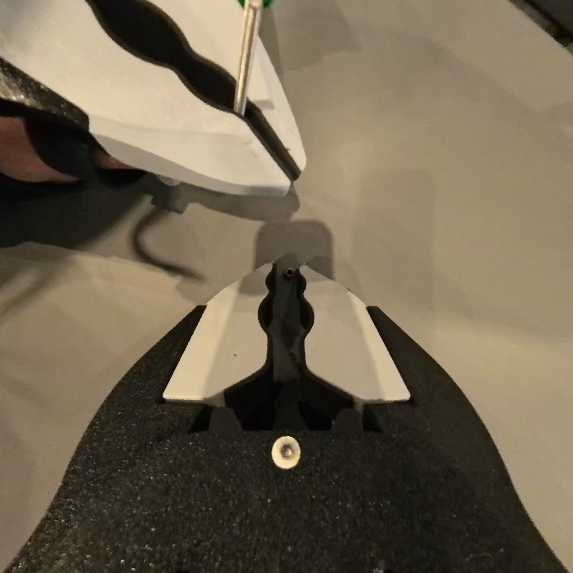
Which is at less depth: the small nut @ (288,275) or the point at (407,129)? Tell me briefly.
The small nut @ (288,275) sits closer.
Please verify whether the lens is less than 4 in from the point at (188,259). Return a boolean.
false
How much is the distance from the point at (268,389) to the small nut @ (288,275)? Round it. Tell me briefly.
Best guess: 3 in.
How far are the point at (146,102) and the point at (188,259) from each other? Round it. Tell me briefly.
That's roughly 4 in.
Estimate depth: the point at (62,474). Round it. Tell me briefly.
The point at (62,474) sits about 5 in away.
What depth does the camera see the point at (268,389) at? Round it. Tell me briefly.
Maybe 3 in.
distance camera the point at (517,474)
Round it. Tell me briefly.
Maybe 5 in.
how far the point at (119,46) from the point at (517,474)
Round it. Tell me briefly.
I'd say 9 in.
